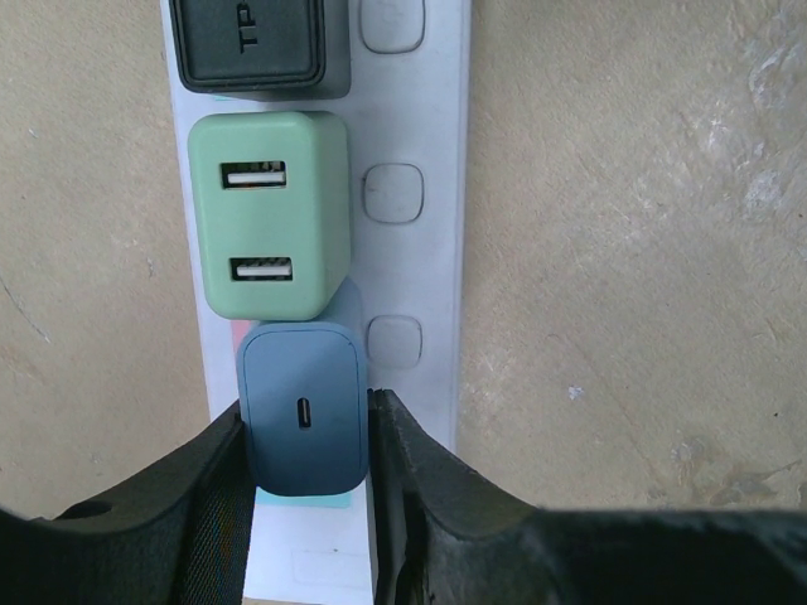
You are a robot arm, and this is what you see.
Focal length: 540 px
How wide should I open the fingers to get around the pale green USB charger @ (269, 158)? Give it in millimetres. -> Somewhere near 35 mm.
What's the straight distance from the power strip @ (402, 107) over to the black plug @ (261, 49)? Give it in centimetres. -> That's roughly 5.7 cm.
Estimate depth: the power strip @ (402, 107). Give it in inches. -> 5.5 in.
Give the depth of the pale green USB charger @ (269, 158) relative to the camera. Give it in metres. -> Roughly 0.108 m from the viewpoint.
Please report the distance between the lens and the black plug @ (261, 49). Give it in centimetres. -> Roughly 9.3 cm.
